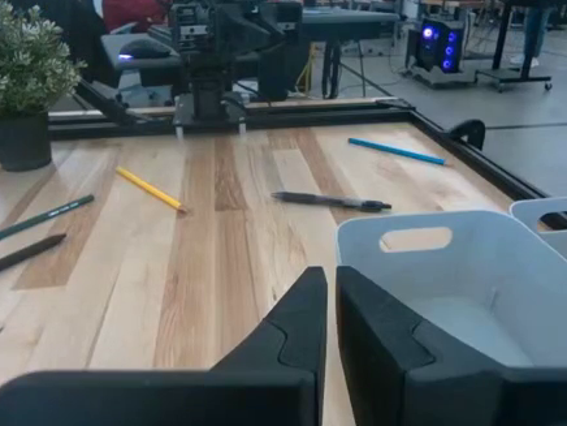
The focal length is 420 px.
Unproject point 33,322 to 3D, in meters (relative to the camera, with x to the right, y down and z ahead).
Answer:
(-0.197, 0.086, 0.333)

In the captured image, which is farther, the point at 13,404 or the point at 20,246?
the point at 20,246

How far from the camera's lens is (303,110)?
800 mm

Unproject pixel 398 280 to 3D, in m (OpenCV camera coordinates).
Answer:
(0.091, 0.053, 0.334)

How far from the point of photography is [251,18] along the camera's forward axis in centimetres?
54.7

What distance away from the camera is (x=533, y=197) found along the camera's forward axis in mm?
479

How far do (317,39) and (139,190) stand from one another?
0.85 m

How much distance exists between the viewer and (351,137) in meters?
0.71

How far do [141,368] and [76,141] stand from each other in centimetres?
53.3

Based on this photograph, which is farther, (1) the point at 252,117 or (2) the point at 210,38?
(1) the point at 252,117

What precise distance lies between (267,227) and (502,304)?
0.776 ft

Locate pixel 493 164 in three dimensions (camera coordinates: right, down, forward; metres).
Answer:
(0.285, -0.065, 0.565)

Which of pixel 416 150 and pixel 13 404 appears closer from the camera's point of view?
pixel 13 404

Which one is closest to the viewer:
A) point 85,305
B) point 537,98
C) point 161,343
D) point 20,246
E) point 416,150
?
point 161,343

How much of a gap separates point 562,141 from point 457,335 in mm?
3490

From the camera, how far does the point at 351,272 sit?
0.10 meters

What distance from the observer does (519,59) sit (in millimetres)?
4747

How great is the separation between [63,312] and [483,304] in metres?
0.34

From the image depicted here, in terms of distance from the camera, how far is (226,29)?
1.702 feet

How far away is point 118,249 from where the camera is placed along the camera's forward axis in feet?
1.39

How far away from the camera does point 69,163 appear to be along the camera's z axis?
620mm

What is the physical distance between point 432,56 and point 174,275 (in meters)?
4.98

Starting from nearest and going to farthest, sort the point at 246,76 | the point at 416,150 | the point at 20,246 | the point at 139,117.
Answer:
1. the point at 20,246
2. the point at 416,150
3. the point at 139,117
4. the point at 246,76
